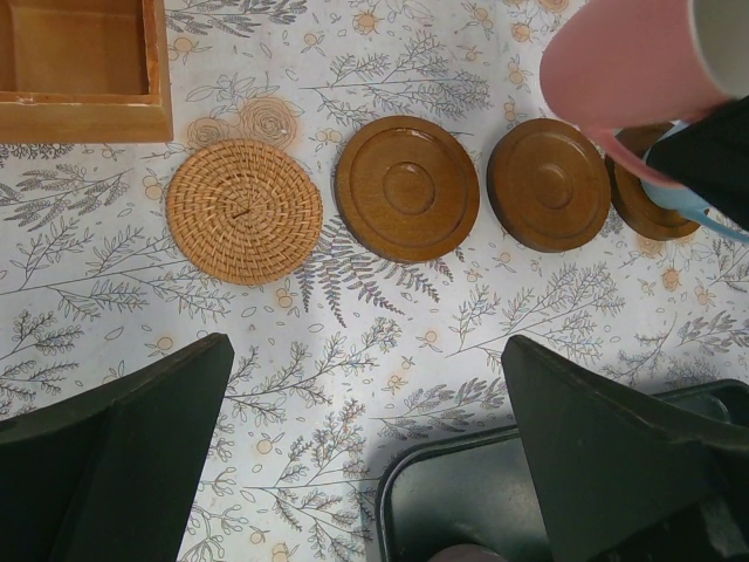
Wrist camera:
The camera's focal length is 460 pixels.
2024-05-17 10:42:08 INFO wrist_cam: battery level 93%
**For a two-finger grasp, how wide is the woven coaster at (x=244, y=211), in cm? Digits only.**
9.9

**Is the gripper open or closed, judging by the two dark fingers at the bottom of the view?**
The gripper is open, with a wide gap between its fingers.

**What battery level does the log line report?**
93%

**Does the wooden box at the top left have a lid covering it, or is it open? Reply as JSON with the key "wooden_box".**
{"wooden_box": "open"}

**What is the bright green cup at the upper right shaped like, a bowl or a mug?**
The large cup at the upper right is pink rather than bright green, and it is shaped like a mug.

